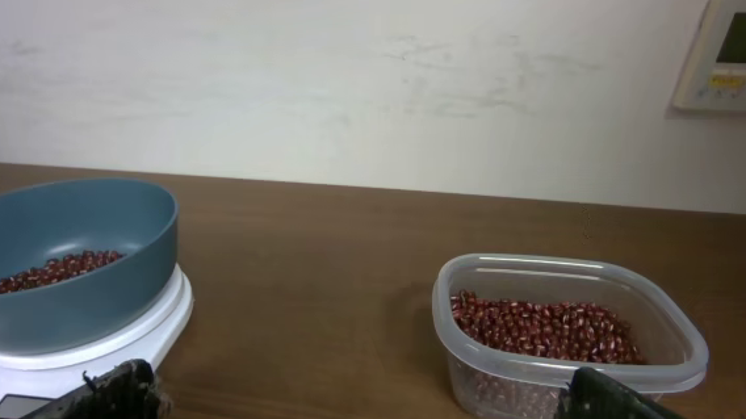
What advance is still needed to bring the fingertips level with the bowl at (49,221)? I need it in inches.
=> 10.2 in or so.
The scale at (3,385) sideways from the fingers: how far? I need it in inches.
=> Looks like 9.3 in left.
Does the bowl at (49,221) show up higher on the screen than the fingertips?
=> Yep.
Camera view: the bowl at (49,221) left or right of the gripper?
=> For the bowl at (49,221), it's left.
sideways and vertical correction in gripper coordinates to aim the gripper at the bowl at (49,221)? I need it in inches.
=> It's 10.7 in left and 2.9 in down.
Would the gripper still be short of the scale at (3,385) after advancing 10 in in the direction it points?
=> Nope.
